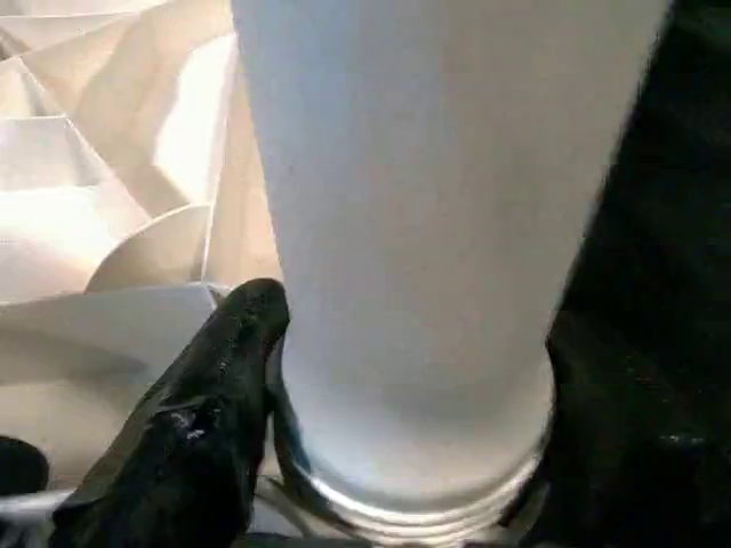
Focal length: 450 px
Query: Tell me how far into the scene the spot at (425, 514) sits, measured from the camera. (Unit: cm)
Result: roughly 7.7 cm
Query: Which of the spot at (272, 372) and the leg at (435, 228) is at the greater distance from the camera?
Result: the spot at (272, 372)
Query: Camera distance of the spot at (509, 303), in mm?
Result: roughly 55 mm
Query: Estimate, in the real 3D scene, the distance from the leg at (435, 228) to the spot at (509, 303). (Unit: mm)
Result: roughly 16 mm
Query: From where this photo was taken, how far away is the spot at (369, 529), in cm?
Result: roughly 7.9 cm
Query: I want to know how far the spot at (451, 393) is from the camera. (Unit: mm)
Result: roughly 64 mm
